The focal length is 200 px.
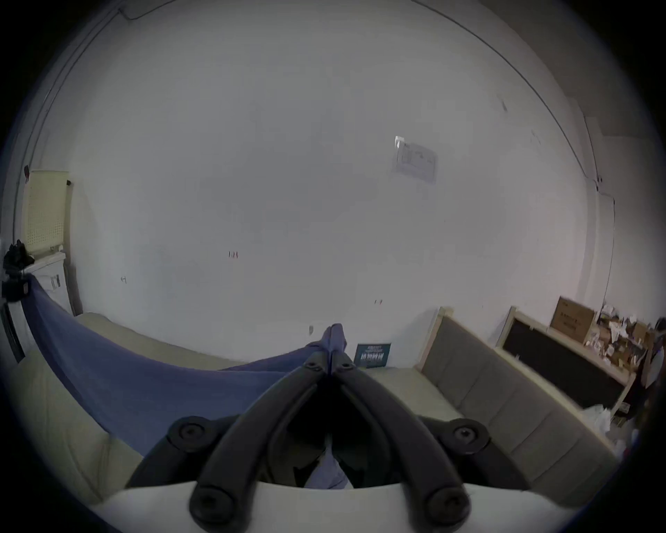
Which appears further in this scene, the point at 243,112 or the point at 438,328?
the point at 438,328

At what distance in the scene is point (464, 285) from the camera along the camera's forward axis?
2.843 ft

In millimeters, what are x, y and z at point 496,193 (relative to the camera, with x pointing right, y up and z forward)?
(901, 404, 791)

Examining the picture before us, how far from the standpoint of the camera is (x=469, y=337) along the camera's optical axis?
2.039 ft

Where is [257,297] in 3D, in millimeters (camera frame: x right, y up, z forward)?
(-292, -120, 726)

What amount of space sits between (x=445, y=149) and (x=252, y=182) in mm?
852

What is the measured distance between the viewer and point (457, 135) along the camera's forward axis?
70.1 centimetres

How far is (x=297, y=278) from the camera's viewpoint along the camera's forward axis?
0.737 meters

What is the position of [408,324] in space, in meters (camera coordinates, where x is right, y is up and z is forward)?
(0.353, -0.270, 0.861)

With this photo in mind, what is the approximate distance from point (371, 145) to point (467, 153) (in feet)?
1.717

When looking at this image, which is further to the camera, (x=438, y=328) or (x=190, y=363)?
(x=438, y=328)

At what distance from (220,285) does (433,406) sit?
37.16 inches

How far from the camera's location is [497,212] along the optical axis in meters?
0.815

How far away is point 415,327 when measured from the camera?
0.872 metres

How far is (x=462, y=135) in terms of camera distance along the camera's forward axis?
703 mm

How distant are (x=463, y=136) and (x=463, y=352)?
100.7 cm

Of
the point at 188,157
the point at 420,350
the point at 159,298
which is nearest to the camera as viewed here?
the point at 188,157

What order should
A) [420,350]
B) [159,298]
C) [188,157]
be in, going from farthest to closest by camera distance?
[420,350] > [159,298] > [188,157]

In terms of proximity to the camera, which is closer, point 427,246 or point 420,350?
point 427,246

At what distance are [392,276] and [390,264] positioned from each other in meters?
0.051

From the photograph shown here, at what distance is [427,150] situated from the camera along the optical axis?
0.706 meters

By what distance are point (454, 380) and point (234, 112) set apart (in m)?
1.382

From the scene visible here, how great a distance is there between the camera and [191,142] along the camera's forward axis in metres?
0.545
